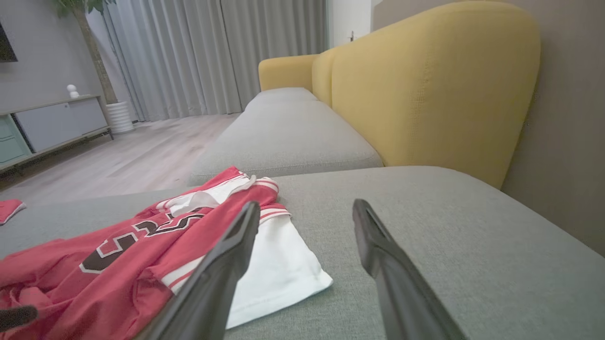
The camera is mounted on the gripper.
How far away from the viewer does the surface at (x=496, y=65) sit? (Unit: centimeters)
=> It's 48.1cm away.
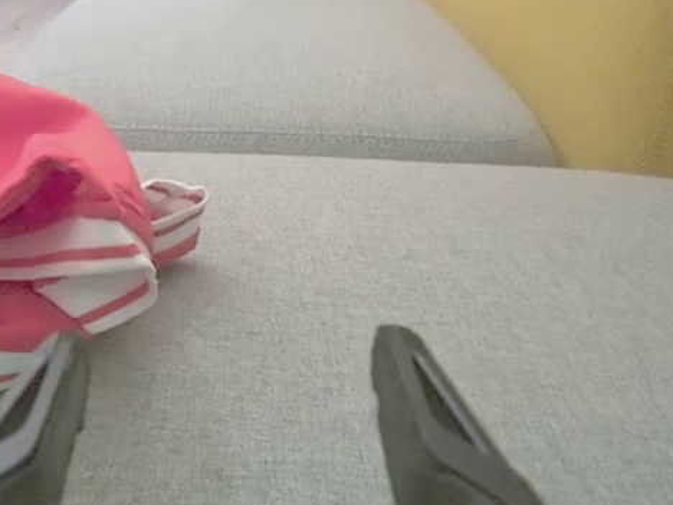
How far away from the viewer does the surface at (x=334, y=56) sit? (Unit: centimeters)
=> It's 71.0cm away.
